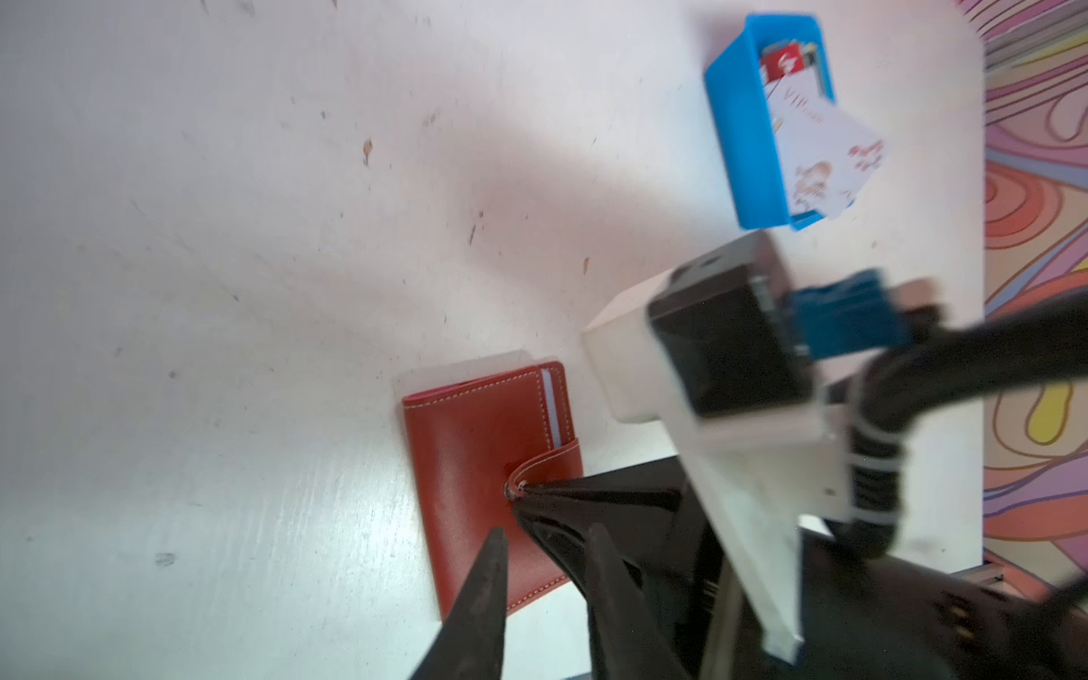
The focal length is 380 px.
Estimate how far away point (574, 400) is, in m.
0.216
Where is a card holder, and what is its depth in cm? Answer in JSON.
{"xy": [493, 440], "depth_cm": 18.6}
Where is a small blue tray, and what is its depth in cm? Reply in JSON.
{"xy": [734, 83], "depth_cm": 25.3}
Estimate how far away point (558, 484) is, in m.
0.168
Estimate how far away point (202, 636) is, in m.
0.140
